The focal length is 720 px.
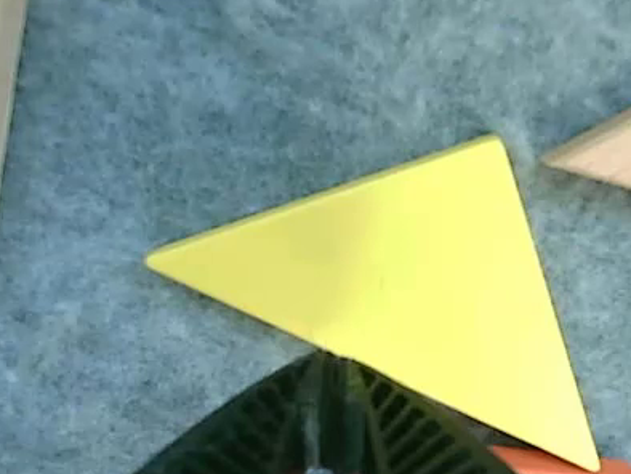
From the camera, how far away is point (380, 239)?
0.129 meters

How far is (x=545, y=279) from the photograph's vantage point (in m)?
0.128

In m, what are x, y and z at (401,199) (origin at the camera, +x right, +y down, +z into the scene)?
(0.015, -0.007, 0.127)

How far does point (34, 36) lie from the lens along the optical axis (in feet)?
0.445

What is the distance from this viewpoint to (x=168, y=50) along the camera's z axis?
134 millimetres

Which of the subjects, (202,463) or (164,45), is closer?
(202,463)

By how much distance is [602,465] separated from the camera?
0.139m

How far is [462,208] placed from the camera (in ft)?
0.415

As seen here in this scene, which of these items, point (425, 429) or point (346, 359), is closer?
point (425, 429)

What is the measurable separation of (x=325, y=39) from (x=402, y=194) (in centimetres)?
3.1

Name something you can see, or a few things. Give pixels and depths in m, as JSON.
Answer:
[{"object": "yellow triangle", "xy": [405, 271], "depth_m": 0.130}]

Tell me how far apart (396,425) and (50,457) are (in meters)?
0.085

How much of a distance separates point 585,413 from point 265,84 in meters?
0.086

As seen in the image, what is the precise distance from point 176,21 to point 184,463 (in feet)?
0.254

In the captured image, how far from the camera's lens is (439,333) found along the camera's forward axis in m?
0.132

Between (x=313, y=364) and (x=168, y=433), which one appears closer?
(x=313, y=364)

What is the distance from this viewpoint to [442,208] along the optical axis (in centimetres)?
12.7

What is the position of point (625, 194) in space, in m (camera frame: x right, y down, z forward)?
(0.058, -0.008, 0.132)
